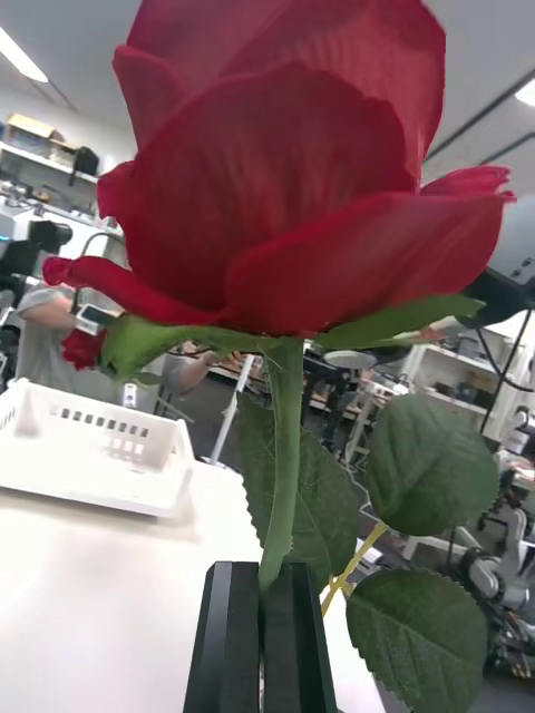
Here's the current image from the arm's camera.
For the spot at (488, 129) and the spot at (476, 589), whose distance to the camera is larger? -> The spot at (488, 129) is the more distant one.
For the spot at (69, 658) and the spot at (499, 580), whose distance to the camera is larger? -> The spot at (499, 580) is the more distant one.
For the spot at (459, 74) and the spot at (85, 93), whose distance to the camera is larger? -> The spot at (85, 93) is the more distant one.
How far is the spot at (225, 501) from where the picture was taken? Use metres. -> About 0.97 m.
Please estimate how far the spot at (476, 589) lies from the spot at (488, 129). Use metres. -> Around 3.09 m.
Checking: how far is the spot at (85, 93) from the spot at (499, 580)? Use metres. -> It comes to 5.98 m.
